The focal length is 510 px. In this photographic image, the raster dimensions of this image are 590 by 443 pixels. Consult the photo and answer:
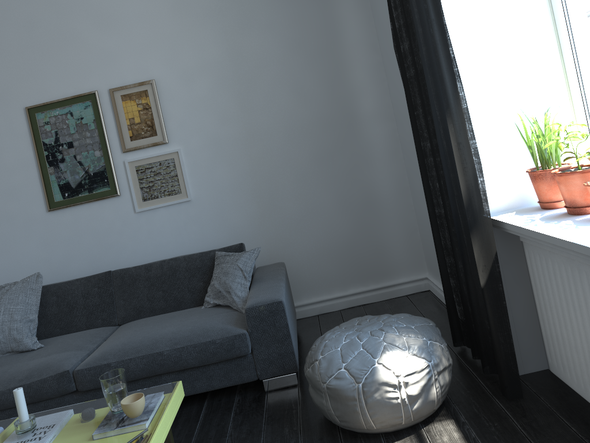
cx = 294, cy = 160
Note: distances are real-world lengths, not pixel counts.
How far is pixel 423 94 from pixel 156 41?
226 centimetres

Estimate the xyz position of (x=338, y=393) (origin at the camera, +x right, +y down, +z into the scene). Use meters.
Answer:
(0.18, 0.98, 2.13)

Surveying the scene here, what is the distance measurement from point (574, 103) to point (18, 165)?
3745 millimetres

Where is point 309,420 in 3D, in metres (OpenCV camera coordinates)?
(0.07, 1.22, 2.38)

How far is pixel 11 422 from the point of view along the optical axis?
9.83m

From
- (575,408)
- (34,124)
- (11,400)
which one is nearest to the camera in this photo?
(575,408)

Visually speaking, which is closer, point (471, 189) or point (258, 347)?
point (471, 189)

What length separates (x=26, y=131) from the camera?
3879 millimetres

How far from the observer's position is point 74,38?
12.7 feet

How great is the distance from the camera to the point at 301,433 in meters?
2.29

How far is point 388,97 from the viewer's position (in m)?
3.91

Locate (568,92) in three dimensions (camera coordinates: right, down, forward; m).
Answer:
(1.28, -0.32, 2.37)

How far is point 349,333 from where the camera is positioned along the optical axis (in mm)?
2345

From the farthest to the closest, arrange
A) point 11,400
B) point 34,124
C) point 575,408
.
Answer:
point 34,124
point 11,400
point 575,408

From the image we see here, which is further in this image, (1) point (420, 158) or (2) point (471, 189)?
(1) point (420, 158)

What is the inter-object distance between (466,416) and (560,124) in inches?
50.0

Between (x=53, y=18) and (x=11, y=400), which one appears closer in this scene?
(x=11, y=400)

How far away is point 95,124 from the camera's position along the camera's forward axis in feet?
12.7

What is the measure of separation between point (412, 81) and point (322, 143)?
4.36 feet

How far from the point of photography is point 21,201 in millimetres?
3882

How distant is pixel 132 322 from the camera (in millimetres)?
3429

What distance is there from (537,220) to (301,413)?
1.44m

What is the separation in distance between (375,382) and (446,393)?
1.24ft
